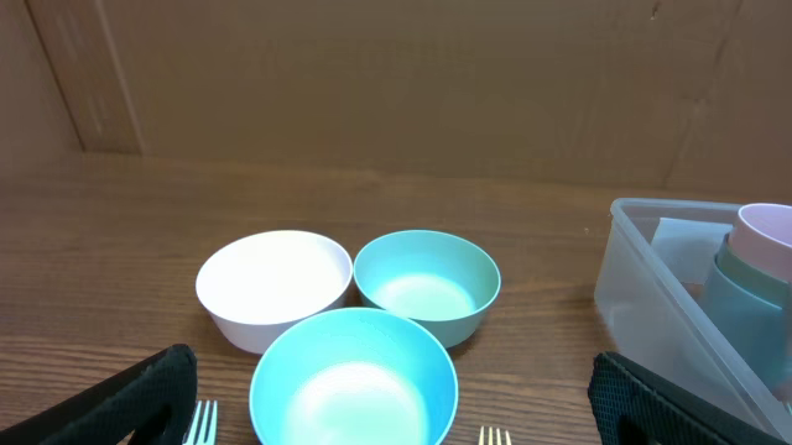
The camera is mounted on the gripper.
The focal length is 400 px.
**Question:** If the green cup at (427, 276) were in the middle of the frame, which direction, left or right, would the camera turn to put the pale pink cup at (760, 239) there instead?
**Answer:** Right

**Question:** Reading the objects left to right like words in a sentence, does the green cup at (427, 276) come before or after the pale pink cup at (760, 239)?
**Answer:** Before

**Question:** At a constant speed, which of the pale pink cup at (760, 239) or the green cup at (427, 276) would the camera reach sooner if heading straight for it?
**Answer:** The pale pink cup

